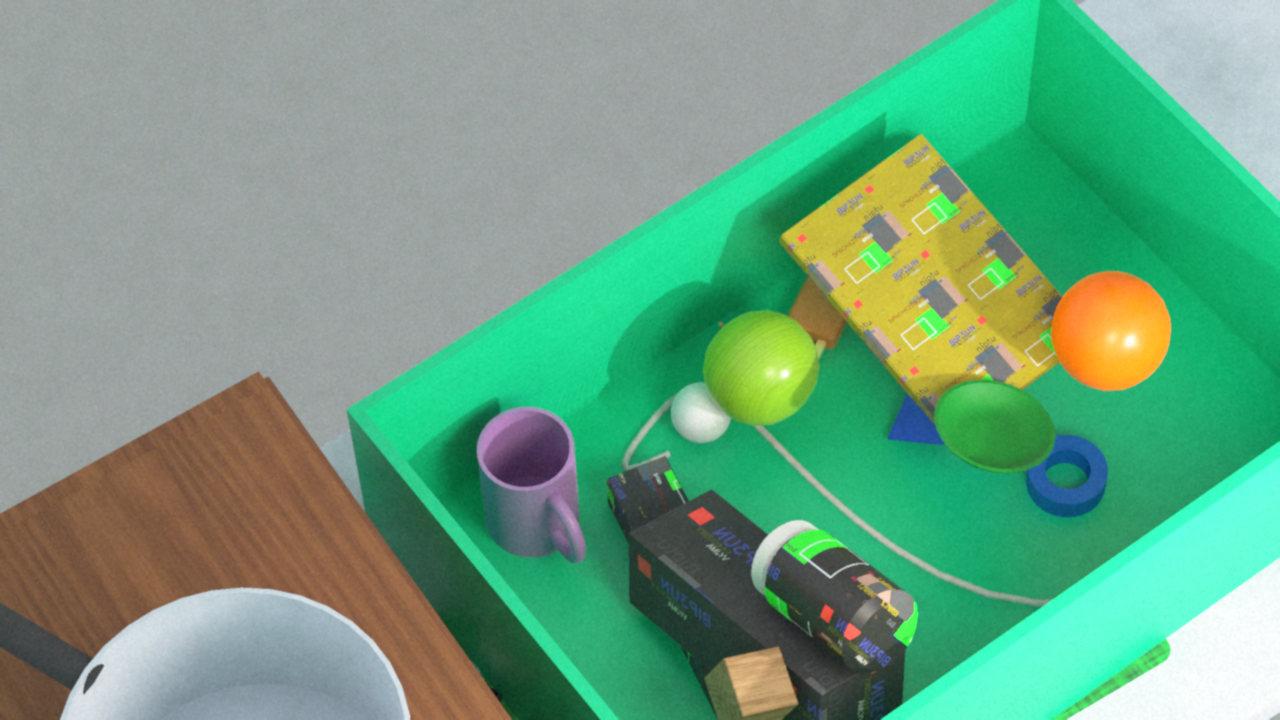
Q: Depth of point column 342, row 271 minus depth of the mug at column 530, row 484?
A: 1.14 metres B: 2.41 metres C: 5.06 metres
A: A
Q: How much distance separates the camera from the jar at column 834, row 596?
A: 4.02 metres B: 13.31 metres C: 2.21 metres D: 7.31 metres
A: C
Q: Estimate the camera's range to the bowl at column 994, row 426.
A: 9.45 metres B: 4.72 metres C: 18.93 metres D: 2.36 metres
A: D
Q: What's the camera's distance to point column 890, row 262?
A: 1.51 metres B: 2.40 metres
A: B
